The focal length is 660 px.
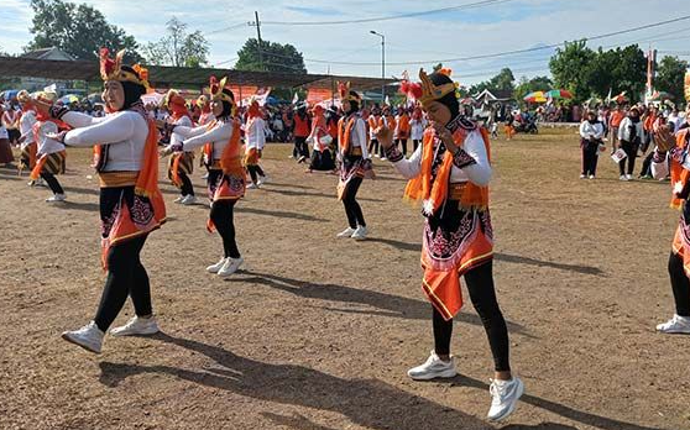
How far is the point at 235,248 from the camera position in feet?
23.6

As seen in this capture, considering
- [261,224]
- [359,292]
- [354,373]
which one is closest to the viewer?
[354,373]

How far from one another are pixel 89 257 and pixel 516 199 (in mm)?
8229

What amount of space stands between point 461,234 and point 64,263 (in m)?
5.32

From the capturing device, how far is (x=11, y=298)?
20.2 feet

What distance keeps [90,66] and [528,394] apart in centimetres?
3359

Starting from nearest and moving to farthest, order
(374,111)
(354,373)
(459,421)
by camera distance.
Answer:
(459,421) < (354,373) < (374,111)

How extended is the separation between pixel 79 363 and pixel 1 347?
736mm

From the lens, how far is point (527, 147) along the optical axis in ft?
94.6

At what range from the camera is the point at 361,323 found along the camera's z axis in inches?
220

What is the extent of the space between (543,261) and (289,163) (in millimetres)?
13938

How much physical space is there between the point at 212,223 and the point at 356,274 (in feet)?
5.44

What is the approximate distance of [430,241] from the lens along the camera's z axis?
13.3ft

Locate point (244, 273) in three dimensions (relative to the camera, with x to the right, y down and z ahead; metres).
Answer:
(-1.10, 0.64, 7.22)

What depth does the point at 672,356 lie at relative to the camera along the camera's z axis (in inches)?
187

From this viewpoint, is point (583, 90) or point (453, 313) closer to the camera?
point (453, 313)

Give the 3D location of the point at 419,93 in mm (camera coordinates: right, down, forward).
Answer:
(437, -710, 3850)

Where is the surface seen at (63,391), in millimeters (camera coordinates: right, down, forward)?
(-1795, 1126, 4218)

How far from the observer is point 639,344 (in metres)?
5.02

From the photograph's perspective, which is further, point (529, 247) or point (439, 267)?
point (529, 247)

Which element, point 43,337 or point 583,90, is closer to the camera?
point 43,337

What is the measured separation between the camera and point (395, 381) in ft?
14.4

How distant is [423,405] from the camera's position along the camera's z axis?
4016 millimetres
